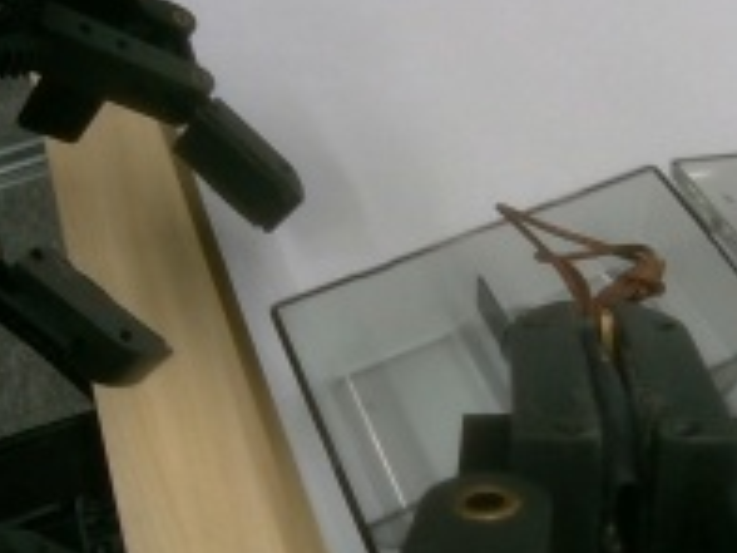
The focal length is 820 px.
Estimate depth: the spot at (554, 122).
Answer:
12.7 in.
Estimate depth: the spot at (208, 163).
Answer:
10.6 in.
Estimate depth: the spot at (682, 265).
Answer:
9.5 in.
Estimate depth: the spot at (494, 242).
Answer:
9.3 in.
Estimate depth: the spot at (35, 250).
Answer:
8.2 in.
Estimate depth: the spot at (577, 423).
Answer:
3.1 in.
